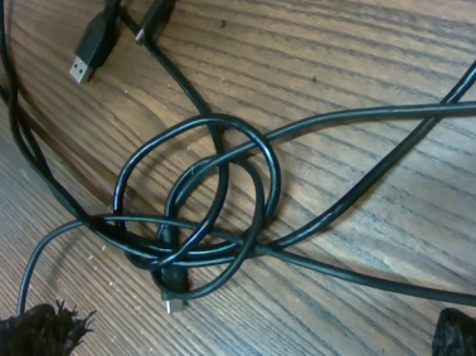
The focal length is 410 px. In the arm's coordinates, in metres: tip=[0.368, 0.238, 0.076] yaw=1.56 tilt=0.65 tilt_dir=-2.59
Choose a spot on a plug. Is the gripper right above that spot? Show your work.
Plug: pixel (100, 37)
Going straight down, the gripper lands at: (331, 281)
Error right in the image ≈ -0.127 m
Error up in the image ≈ 0.129 m
Image right, in the arm's axes = (cos(yaw), sin(yaw)) = (cos(1.56), sin(1.56)) = (0.011, 1.000)
Image up, in the arm's axes = (-sin(yaw), cos(yaw)) = (-1.000, 0.011)
Move = error right * image right + error up * image up = -0.127 * (0.011, 1.000) + 0.129 * (-1.000, 0.011) = (-0.130, -0.126) m
Target = tip + move = (0.368, 0.238) + (-0.130, -0.126) = (0.238, 0.112) m
Distance to move = sqrt((-0.130)^2 + (-0.126)^2) = 0.181 m
Lined up (within 0.02 m)? 0.181 >= 0.02, so no
